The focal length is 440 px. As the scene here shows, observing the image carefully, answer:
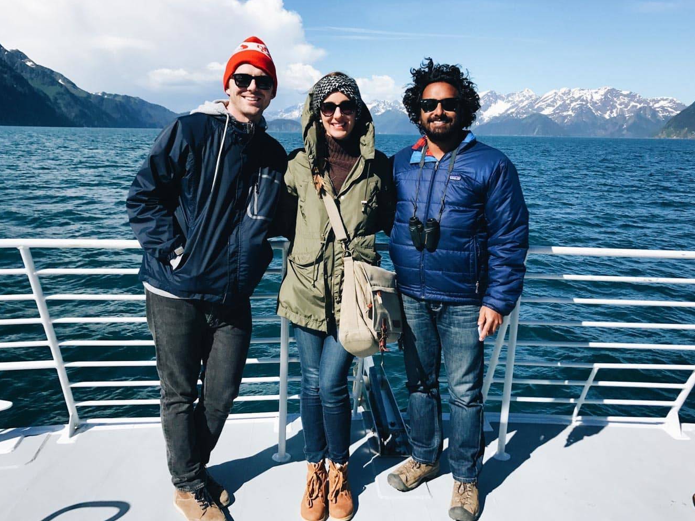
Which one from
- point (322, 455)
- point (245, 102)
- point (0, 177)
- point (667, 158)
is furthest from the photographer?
point (667, 158)

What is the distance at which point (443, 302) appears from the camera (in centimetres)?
242

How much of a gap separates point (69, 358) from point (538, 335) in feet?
34.1

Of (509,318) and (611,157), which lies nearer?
(509,318)

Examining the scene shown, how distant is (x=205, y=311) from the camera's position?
2.28 m

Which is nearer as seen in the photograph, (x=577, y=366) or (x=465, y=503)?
(x=465, y=503)

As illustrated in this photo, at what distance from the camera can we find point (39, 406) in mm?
7143

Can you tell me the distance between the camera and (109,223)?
59.9ft

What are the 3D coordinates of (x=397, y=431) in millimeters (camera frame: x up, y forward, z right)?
(-1186, 3067, 347)

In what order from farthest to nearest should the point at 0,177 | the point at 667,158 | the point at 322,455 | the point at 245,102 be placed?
the point at 667,158, the point at 0,177, the point at 322,455, the point at 245,102

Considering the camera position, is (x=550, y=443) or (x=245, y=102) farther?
(x=550, y=443)

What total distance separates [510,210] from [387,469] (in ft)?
5.99

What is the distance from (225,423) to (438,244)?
7.08 feet

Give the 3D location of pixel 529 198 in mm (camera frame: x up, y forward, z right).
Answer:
(4135, 29584, 12169)

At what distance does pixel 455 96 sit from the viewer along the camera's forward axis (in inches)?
91.3

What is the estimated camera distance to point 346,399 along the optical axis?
8.14 ft

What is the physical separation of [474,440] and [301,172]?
1.82 m

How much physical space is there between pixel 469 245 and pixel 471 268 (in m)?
0.12

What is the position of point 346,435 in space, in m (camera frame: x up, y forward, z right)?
(-0.99, 2.50, -0.01)

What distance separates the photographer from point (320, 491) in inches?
98.8

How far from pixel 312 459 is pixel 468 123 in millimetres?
2122

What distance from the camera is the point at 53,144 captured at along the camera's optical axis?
65.3m

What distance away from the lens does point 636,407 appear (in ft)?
27.9
